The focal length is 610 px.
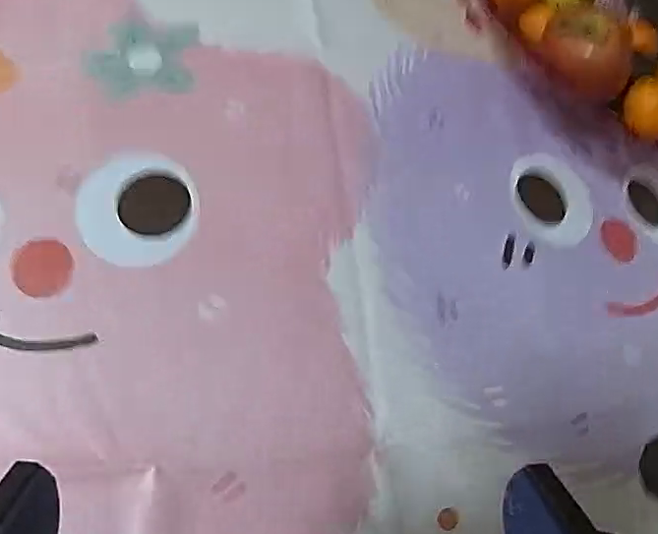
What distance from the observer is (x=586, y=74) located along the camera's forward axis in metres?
0.353

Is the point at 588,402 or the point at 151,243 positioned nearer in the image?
the point at 151,243

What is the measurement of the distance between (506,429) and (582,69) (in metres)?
0.229

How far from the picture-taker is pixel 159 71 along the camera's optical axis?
0.356 meters

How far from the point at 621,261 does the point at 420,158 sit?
15.9 cm

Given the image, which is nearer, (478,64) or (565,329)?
(565,329)

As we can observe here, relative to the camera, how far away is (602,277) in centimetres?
37.8

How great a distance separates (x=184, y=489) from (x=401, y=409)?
121 millimetres

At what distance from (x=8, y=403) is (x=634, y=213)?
1.394 feet

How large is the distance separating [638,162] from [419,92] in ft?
0.617

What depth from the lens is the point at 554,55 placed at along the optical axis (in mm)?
362

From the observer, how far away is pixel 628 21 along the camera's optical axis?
0.472 metres

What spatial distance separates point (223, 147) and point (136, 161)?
0.170 ft

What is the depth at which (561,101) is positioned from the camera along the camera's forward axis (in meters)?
0.427

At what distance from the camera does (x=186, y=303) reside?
1.012ft

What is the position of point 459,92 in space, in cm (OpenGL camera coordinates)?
(9.2, 12.2, -40.5)

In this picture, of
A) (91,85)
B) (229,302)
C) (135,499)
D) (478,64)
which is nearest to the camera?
(135,499)

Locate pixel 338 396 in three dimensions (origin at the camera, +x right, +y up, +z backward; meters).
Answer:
(0.006, -0.067, -0.310)

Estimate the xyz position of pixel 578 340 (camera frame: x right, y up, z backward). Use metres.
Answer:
(0.158, -0.044, -0.356)

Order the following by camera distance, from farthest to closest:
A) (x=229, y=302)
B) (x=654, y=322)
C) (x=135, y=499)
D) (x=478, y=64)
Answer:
1. (x=478, y=64)
2. (x=654, y=322)
3. (x=229, y=302)
4. (x=135, y=499)

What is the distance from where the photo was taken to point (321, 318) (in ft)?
1.059

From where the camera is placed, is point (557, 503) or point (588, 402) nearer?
point (557, 503)

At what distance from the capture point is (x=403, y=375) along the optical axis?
1.058 ft
